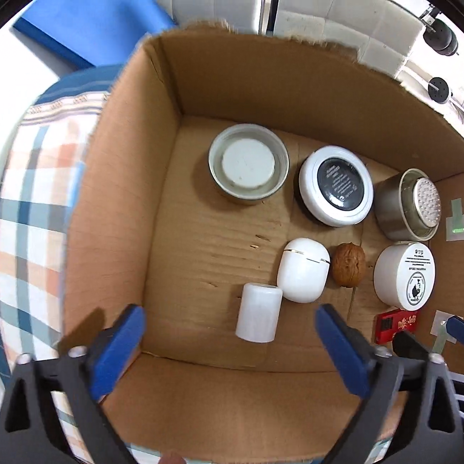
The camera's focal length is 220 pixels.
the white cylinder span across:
3.1 cm
